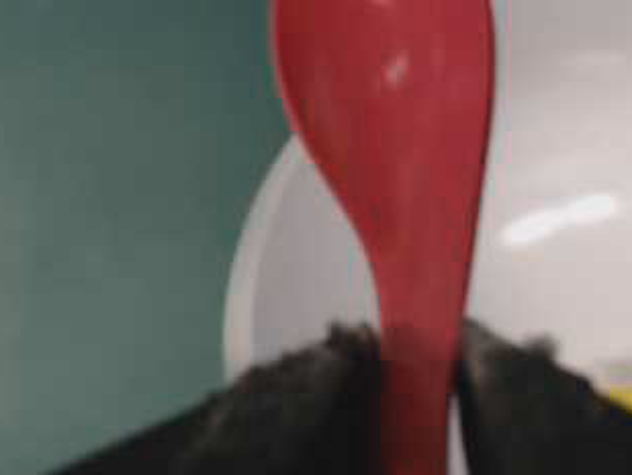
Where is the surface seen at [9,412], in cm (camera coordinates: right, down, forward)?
(-8.3, 4.8, 36.7)

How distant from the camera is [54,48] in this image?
0.369m

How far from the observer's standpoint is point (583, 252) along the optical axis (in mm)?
322

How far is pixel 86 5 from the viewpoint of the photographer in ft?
1.202

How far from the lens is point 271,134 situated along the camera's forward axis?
0.353 m

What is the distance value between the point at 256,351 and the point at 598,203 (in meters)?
0.095

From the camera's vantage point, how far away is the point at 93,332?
1.189 feet

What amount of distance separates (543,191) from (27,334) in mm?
146

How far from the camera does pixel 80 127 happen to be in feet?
1.200

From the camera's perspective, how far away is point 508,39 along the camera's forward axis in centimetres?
28.7

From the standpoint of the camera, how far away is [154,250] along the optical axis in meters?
0.359

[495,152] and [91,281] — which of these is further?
[91,281]

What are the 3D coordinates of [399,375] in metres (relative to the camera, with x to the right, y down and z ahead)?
(0.010, 0.017, 0.162)

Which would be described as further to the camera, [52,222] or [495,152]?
[52,222]

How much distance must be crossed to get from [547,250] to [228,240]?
0.085 m
